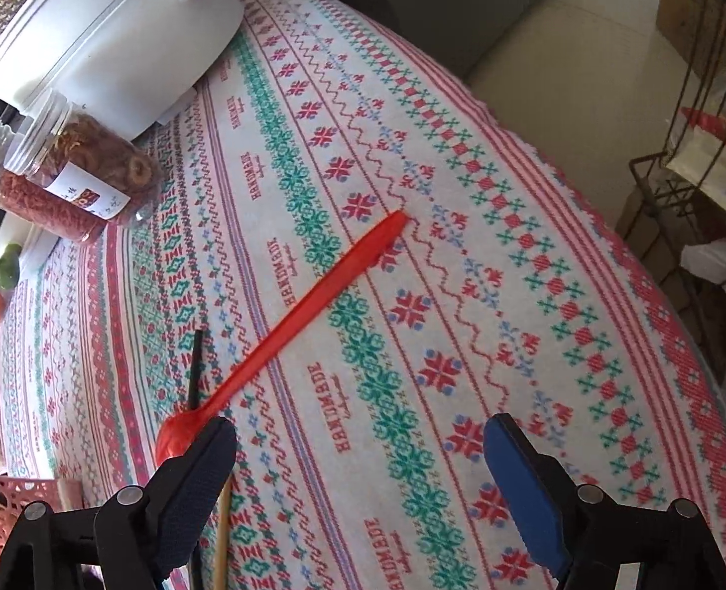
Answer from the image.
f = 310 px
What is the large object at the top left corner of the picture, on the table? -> It is a white, rounded container that looks like a pot or an appliance.
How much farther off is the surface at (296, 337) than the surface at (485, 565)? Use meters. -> 0.058m behind.
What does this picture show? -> A gripper reaches over a table with a patterned cloth, on which lie a red spoon and thin sticks, with clear jars and a white container nearby.
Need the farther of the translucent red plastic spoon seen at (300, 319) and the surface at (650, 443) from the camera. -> The translucent red plastic spoon seen at (300, 319), I'd say.
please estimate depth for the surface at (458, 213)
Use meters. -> 0.156m.
